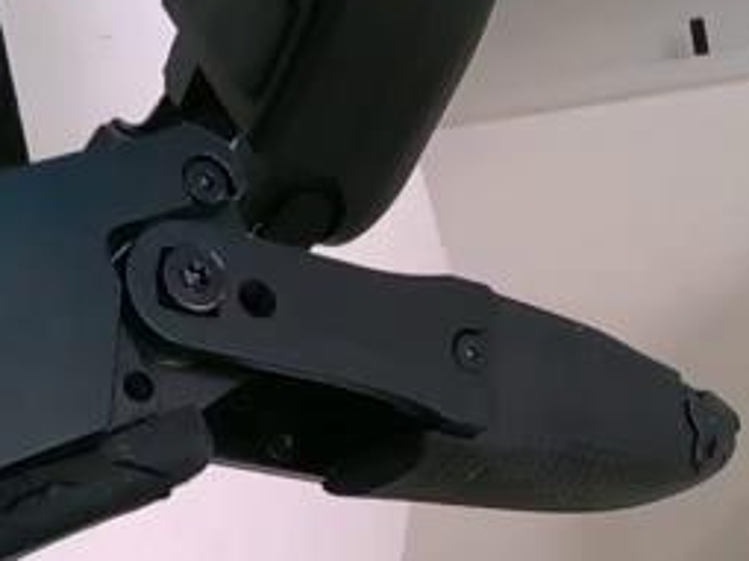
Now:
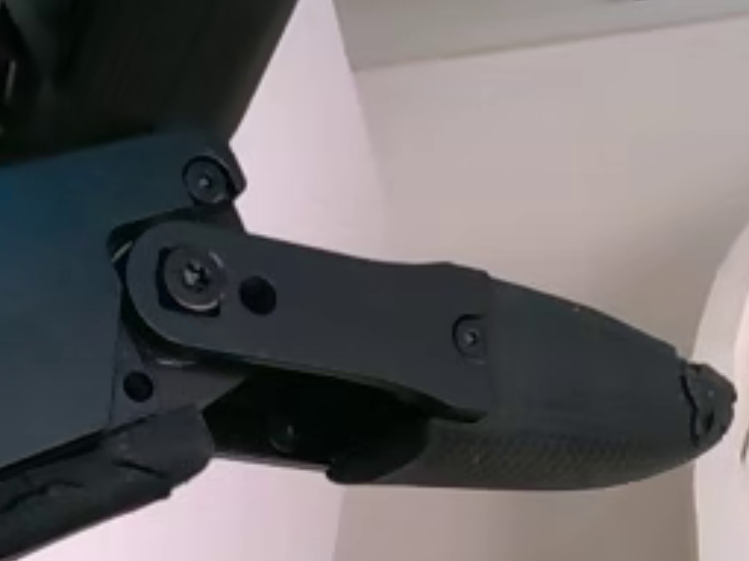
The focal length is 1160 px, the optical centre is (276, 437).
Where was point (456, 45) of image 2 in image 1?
[518, 103]
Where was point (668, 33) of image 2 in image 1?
[729, 88]
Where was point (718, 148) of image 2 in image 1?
out of view
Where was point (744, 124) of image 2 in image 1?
out of view
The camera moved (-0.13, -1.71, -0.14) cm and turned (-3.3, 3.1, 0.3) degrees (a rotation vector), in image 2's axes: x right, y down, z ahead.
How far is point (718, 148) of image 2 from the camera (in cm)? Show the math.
Match in image 1: out of view, so can't triangulate
Depth ≈ 121.1 cm
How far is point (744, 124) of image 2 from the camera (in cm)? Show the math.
Match in image 1: out of view, so can't triangulate
Depth ≈ 121.9 cm
